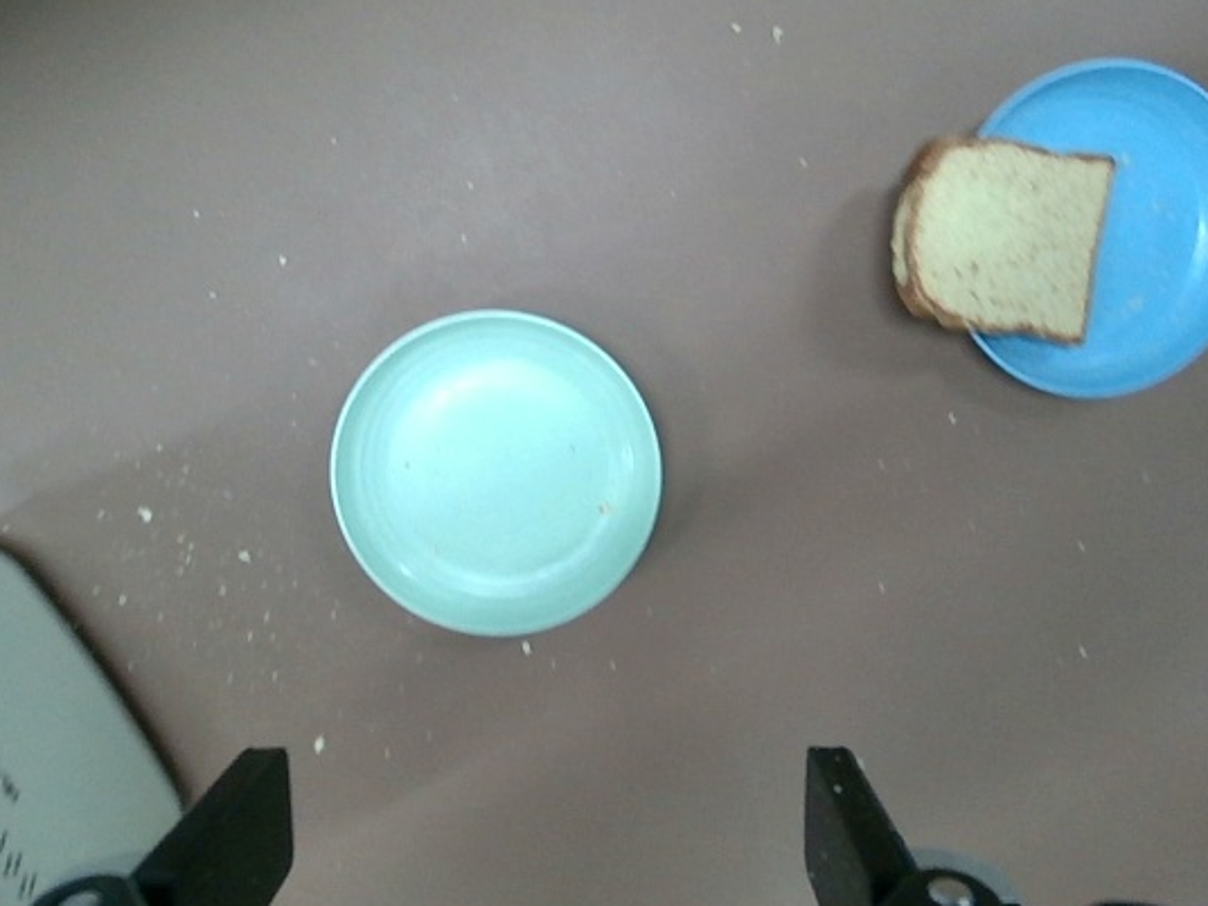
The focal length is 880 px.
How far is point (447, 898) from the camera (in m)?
0.593
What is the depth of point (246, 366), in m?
0.530
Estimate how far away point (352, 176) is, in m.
0.516
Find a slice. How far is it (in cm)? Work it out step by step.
Position in the image: (997, 217)
Opposite edges: (983, 330), (1012, 143)
Size in the image = √((1012 - 983)² + (330 - 143)²) = 189 px
Actual size ≈ 10.7 cm
Depth = focal length · actual size / size in the image = 880 · 10.7 / 189 = 49.8 cm
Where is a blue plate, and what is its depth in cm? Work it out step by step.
Position in the image: (1182, 221)
Opposite edges: (1114, 396), (1125, 58)
Size in the image = √((1125 - 1114)² + (396 - 58)²) = 338 px
Actual size ≈ 20.1 cm
Depth = focal length · actual size / size in the image = 880 · 20.1 / 338 = 52.3 cm
